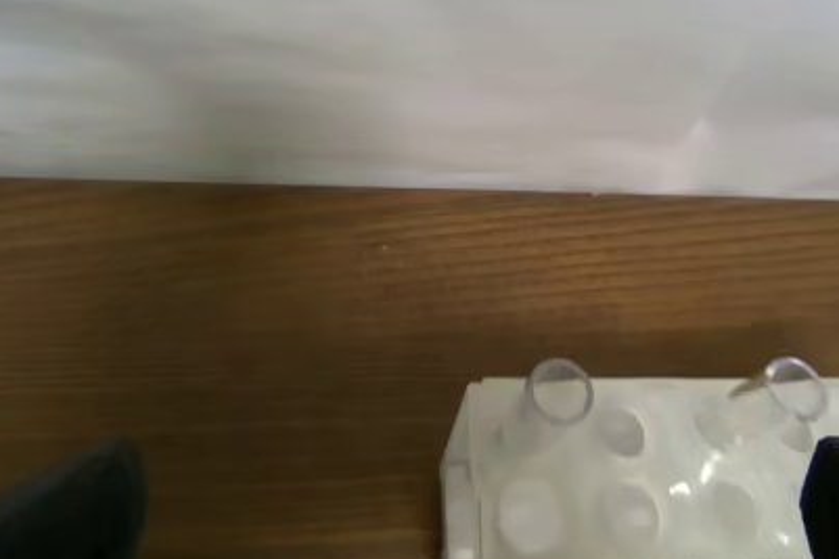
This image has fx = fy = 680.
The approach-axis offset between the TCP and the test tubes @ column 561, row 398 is 91 millimetres.
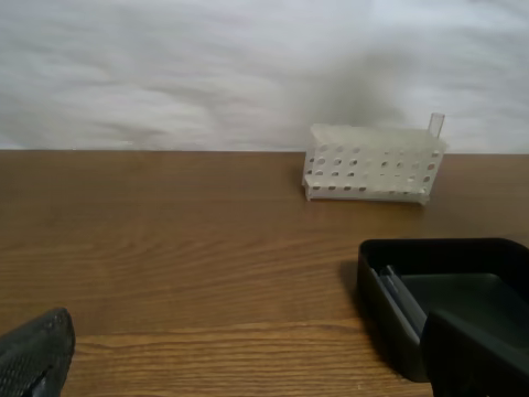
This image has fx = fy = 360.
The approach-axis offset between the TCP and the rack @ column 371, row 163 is 389 millimetres.
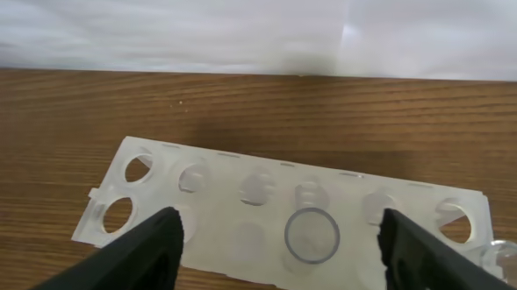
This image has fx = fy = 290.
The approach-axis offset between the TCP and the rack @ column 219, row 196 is 30 millimetres.
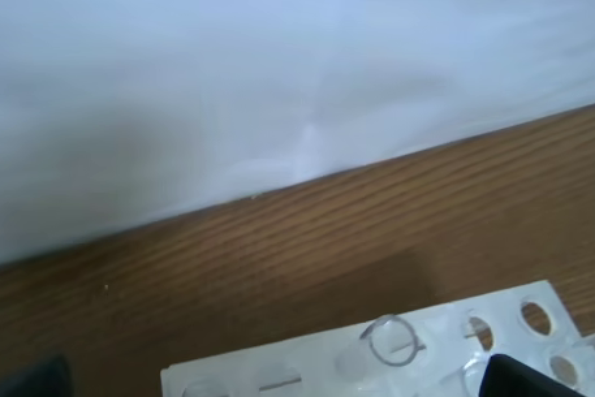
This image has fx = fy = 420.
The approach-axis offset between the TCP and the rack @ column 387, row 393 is 50 millimetres.
